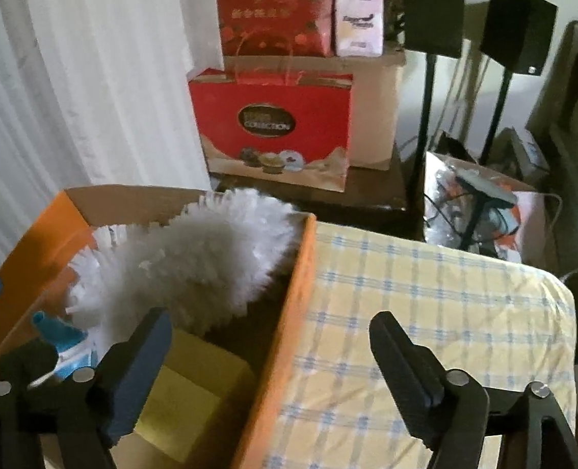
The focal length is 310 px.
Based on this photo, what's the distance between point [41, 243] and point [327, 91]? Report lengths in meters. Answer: 0.489 m
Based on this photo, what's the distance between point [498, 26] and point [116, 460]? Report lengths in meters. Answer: 0.976 m
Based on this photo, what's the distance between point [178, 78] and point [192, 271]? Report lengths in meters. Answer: 0.370 m
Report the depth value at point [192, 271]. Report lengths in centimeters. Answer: 21.6 cm
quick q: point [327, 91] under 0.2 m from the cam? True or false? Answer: False
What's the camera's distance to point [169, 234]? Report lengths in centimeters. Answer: 22.4 cm
